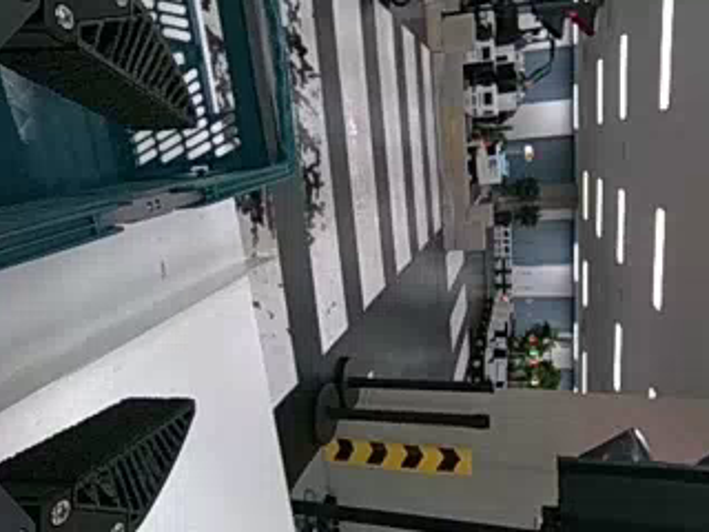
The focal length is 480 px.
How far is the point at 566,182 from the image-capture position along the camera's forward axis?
12667 mm

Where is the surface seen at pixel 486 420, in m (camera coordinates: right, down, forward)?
(0.643, 0.749, 2.307)

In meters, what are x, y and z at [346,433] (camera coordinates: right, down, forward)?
(-0.039, 0.942, 2.709)

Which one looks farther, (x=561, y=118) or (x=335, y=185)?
(x=561, y=118)

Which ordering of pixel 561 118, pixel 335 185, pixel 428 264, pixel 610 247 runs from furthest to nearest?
pixel 561 118
pixel 610 247
pixel 428 264
pixel 335 185

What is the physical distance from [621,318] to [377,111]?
6214mm

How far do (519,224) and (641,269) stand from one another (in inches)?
271.56

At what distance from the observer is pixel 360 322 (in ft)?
10.696

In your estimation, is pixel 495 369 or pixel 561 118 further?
pixel 561 118

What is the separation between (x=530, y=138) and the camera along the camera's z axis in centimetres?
1281.6

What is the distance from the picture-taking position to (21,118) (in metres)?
0.350

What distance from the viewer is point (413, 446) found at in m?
2.478

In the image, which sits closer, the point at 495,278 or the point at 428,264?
the point at 428,264

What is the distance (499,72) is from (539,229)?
574.6 centimetres

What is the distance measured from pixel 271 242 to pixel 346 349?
3.638 feet

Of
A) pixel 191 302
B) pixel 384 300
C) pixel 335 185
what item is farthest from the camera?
pixel 384 300

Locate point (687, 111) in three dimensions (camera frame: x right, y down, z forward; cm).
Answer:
(330.7, -152.9, 457.4)

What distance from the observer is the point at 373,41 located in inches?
144.75

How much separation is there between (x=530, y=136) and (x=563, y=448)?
11.927 metres

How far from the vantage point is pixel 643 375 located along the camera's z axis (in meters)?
6.356

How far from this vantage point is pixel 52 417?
355mm

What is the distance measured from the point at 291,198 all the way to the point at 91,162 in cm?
196.4

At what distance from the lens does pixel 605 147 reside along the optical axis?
28.957 ft
